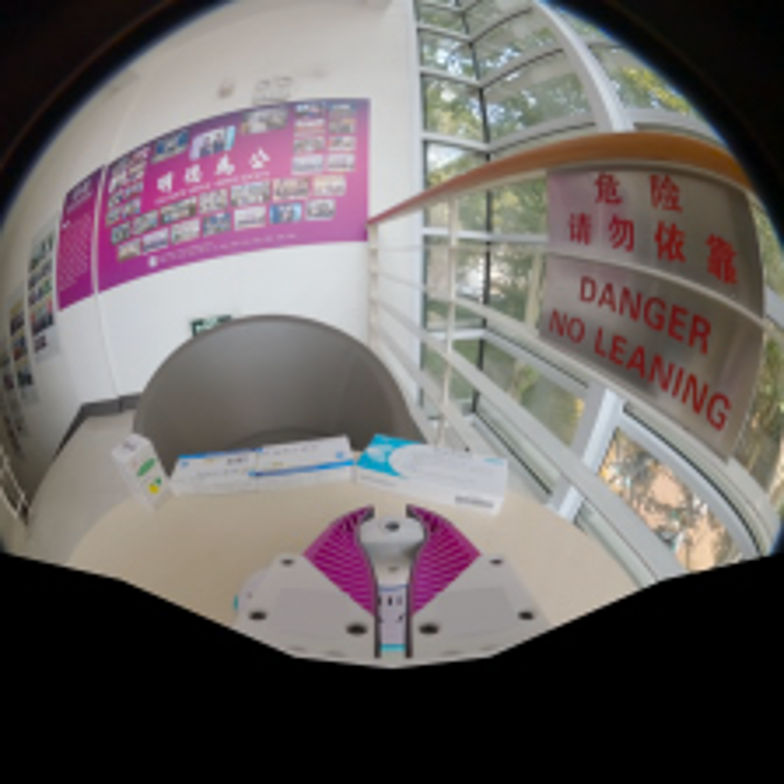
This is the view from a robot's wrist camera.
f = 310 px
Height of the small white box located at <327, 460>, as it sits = 0.018 m
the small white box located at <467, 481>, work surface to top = 0.024 m
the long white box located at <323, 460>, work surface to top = 0.018 m
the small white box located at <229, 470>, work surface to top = 0.018 m
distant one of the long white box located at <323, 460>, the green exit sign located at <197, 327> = the green exit sign
